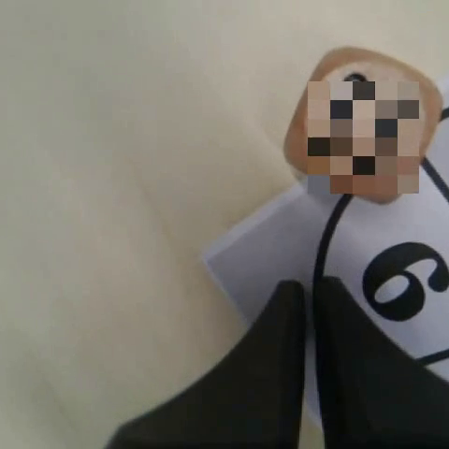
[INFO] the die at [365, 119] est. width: 29 mm
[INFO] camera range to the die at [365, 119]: 97 mm
